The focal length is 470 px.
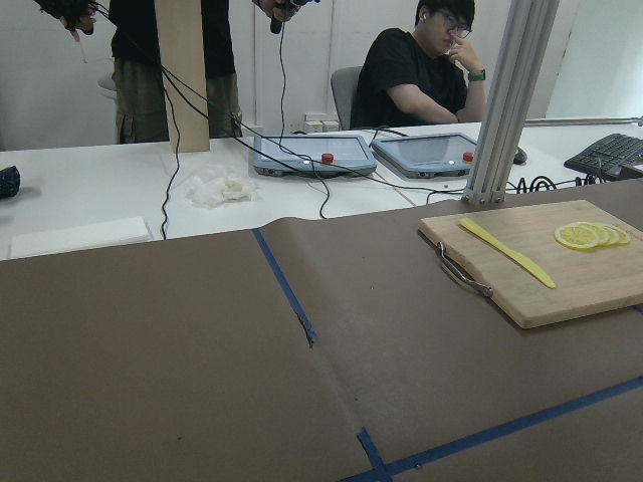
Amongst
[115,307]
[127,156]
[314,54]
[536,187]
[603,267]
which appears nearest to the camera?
[115,307]

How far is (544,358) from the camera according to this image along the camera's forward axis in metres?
0.49

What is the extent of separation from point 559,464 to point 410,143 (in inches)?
39.57

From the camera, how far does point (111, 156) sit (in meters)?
1.14

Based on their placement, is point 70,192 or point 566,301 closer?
point 566,301

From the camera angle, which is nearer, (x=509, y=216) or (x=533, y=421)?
(x=533, y=421)

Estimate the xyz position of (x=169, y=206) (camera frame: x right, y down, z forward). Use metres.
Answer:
(-0.307, -0.075, 0.939)

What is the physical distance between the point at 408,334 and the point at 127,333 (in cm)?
29.5

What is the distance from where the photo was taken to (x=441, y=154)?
3.996 ft

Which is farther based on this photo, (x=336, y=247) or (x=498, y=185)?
(x=498, y=185)

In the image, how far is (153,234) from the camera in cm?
84.3

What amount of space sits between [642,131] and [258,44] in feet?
5.70

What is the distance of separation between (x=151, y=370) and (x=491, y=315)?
374 mm

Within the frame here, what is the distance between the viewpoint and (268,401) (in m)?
0.42

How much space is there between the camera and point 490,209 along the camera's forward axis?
2.491 ft

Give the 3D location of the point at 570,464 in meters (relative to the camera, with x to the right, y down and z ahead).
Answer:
(0.204, 0.182, 0.382)

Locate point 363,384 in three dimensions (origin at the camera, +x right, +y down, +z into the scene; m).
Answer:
(0.039, 0.133, 0.442)

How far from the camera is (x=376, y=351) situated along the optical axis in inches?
18.87

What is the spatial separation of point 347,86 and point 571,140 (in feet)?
2.58

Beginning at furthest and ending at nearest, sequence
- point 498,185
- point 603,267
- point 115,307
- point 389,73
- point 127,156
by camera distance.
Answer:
1. point 389,73
2. point 127,156
3. point 498,185
4. point 603,267
5. point 115,307

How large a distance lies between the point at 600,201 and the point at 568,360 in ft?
1.54

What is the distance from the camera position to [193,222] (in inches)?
35.05

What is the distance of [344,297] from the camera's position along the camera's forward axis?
55.3cm
